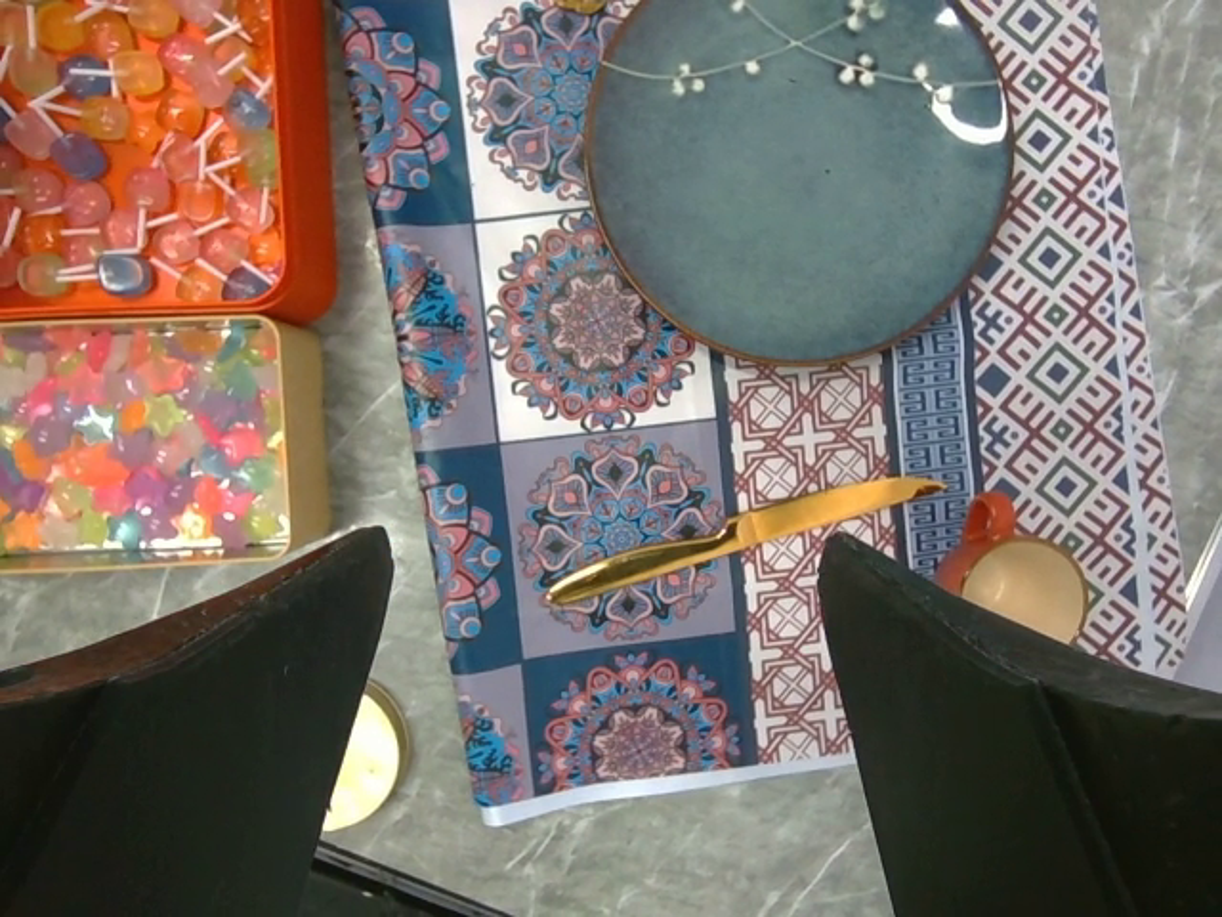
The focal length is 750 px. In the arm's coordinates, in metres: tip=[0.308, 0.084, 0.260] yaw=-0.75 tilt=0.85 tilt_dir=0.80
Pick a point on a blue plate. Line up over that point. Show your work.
Blue plate: at (799, 214)
Spot straight below the gripper: (614, 475)
Gap right in the image ≈ 0.095 m
Gap up in the image ≈ 0.134 m
Image right, in the arm's axes = (cos(yaw), sin(yaw)) = (cos(-0.75), sin(-0.75)) = (0.732, -0.682)
Image up, in the arm's axes = (-sin(yaw), cos(yaw)) = (0.682, 0.732)
Move = gap right · image right + gap up · image up = 0.095 · (0.732, -0.682) + 0.134 · (0.682, 0.732) = (0.161, 0.033) m
Target = tip + move = (0.308, 0.084) + (0.161, 0.033) = (0.469, 0.117) m
Distance to move = √(0.161² + 0.033²) = 0.164 m
Lined up already (within 0.02 m)? 0.164 ≥ 0.02, so no
